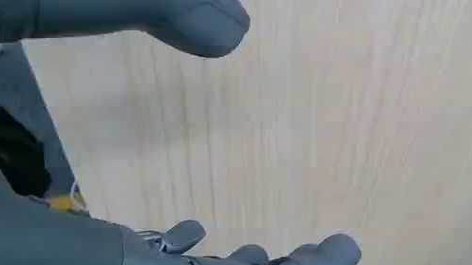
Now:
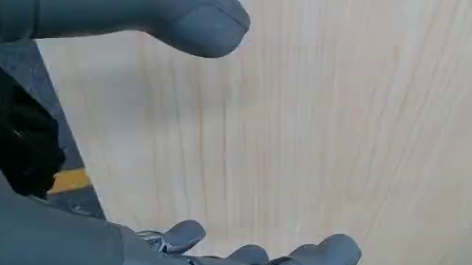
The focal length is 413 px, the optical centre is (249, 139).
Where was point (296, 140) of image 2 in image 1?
[279, 152]
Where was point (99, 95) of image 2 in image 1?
[91, 119]
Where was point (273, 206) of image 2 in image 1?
[261, 218]
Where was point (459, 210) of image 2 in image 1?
[440, 213]
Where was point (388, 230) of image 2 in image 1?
[375, 236]
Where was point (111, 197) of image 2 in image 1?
[105, 216]
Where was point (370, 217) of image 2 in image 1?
[356, 225]
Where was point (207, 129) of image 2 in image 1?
[194, 146]
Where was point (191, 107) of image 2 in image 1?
[178, 126]
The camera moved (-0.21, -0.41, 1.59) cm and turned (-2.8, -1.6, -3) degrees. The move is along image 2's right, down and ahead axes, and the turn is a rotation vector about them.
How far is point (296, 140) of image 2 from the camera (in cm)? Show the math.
Same point in image 1: (279, 152)
Lens distortion: small
Without the rotation = (279, 152) rotated by (2.8, 1.6, 3) degrees = (290, 134)
Shift in x = 290 − 296 = -6 px, too small to triangulate
Estimated depth ≈ 28.2 cm
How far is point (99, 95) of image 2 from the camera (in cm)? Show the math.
Same point in image 1: (91, 119)
Lens distortion: small
Without the rotation = (91, 119) rotated by (2.8, 1.6, 3) degrees = (105, 91)
Shift in x = 105 − 99 = 6 px, too small to triangulate
Estimated depth ≈ 21.6 cm
